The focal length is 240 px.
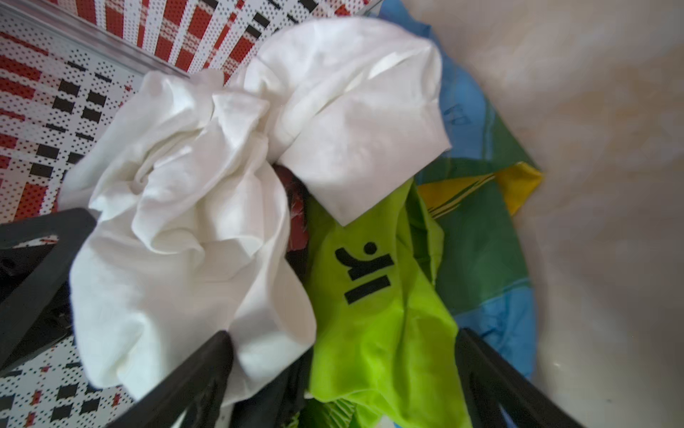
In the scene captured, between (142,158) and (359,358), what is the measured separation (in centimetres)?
15.8

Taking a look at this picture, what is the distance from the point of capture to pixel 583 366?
108mm

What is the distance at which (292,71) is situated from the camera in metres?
0.130

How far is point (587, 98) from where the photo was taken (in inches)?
4.93

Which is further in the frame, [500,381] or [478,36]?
[478,36]

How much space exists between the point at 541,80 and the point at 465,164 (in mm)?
64

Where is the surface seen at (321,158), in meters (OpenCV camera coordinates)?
(-0.012, -0.023, 0.118)

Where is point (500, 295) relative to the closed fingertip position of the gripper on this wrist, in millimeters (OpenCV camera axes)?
(85, -7, 36)

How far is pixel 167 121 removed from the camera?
0.443 feet

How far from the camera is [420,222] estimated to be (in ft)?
0.492

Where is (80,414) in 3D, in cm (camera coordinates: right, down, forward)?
(-46.7, 33.6, 42.1)

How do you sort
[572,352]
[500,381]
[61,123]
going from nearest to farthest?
[500,381]
[572,352]
[61,123]

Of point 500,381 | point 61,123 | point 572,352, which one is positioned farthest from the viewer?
point 61,123

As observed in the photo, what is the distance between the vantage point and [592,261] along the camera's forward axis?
11.2cm

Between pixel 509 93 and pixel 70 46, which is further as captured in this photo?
pixel 70 46

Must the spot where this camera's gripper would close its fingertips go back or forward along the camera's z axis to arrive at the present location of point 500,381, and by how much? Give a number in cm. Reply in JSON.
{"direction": "back", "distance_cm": 2.4}

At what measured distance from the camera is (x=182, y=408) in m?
0.071

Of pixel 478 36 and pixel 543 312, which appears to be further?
pixel 478 36

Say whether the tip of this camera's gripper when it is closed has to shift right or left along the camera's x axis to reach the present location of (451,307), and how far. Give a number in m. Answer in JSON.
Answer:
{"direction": "right", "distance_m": 0.064}

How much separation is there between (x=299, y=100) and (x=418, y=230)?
0.326 ft

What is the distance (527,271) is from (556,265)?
0.013 metres

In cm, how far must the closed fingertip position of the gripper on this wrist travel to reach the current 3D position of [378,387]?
5.1

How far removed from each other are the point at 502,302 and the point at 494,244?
0.096 ft

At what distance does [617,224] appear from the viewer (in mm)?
109

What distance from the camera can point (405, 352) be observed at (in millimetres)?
125

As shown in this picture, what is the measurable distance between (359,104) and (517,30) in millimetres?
129

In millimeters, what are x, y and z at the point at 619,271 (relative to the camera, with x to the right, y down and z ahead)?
(121, 26, 106)
